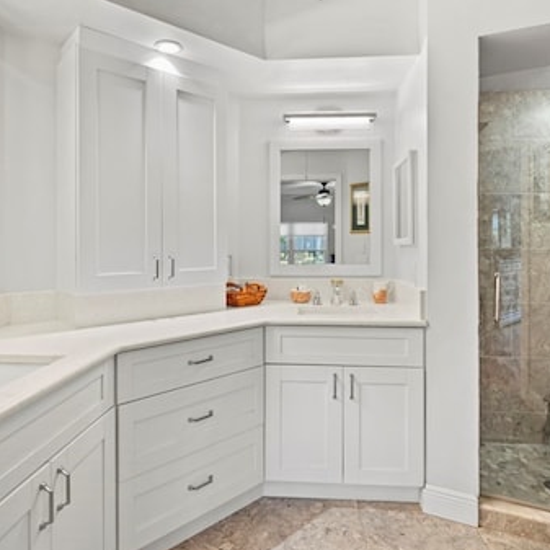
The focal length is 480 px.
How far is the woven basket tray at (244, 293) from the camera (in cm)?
292.4
